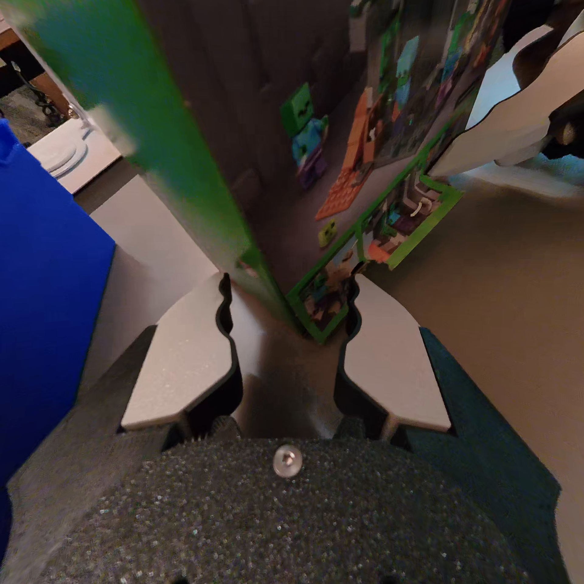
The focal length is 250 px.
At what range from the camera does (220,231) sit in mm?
91

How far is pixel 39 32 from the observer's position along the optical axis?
0.212 feet

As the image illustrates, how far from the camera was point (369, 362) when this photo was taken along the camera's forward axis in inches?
2.98

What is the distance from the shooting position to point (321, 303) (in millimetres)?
133

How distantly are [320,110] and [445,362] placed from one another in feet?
0.274

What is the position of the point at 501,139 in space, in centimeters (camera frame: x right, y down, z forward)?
(11.6, -8.4, 13.5)

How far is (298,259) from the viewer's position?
0.099 metres

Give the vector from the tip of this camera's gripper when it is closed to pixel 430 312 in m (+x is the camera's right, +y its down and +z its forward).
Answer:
(0.090, 0.022, 0.014)

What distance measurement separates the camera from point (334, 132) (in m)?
0.078

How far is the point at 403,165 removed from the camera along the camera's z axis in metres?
0.127

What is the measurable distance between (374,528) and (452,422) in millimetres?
33

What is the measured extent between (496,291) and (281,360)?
0.145 m

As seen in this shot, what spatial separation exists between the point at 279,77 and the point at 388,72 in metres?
0.050

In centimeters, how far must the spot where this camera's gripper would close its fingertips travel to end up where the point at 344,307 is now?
4.1

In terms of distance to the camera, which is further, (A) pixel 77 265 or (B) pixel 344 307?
(A) pixel 77 265

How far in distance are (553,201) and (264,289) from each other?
0.733 ft

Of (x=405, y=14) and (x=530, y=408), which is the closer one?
(x=405, y=14)

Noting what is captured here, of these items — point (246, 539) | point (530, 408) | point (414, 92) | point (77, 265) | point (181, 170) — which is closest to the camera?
point (246, 539)

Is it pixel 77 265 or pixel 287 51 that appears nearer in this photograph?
pixel 287 51

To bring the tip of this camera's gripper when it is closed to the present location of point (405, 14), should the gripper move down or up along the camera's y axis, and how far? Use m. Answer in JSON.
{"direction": "up", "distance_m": 0.075}

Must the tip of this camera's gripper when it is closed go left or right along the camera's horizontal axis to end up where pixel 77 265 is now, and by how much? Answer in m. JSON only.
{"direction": "left", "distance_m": 0.161}

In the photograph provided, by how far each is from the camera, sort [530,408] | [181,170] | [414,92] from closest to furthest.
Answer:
[181,170]
[414,92]
[530,408]

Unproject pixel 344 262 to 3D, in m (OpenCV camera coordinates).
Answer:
(0.029, -0.016, 0.134)

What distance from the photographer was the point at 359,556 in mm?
38

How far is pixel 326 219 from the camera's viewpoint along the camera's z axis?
0.100m

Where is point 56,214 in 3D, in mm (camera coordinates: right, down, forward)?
(-167, -55, 173)

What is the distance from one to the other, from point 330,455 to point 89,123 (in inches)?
18.95
